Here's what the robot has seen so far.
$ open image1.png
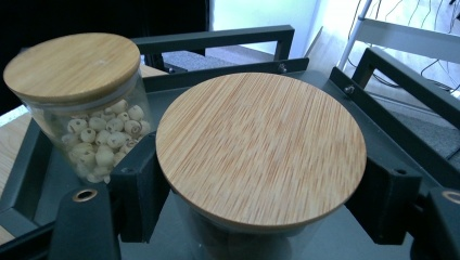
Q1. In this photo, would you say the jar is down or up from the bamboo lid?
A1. up

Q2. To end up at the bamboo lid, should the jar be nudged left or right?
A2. right

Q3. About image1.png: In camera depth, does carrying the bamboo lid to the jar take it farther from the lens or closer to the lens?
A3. farther

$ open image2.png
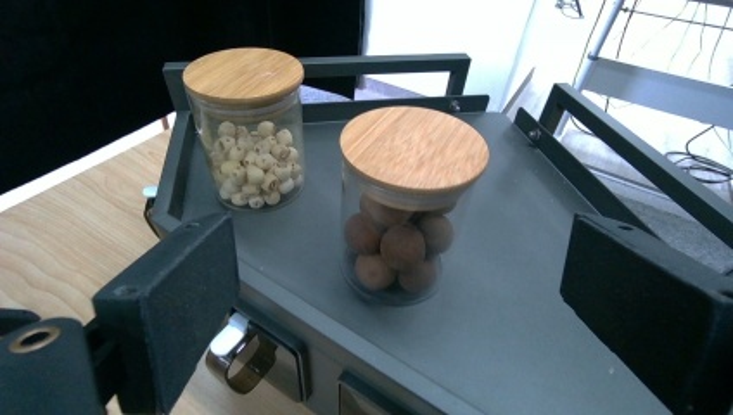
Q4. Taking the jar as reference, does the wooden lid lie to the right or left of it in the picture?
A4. left

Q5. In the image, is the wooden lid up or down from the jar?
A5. up

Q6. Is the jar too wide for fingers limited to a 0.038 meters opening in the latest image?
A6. yes

